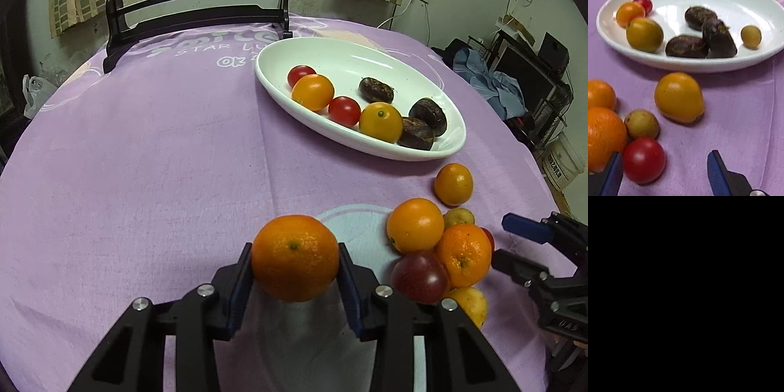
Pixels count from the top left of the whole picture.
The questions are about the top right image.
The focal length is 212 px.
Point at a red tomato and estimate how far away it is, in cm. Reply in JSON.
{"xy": [644, 160], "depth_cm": 13.1}
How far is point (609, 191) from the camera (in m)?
0.088
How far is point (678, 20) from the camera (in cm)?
27.8
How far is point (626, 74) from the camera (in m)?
0.219
